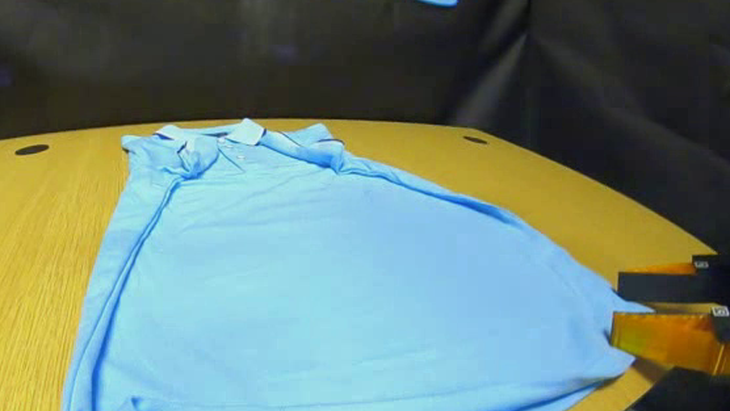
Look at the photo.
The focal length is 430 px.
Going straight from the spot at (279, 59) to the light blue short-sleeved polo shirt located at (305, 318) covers 645 mm.
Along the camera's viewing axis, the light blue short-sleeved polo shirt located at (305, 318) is 214 mm out.
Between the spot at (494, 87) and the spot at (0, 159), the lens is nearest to the spot at (0, 159).
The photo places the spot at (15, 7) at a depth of 435 mm.
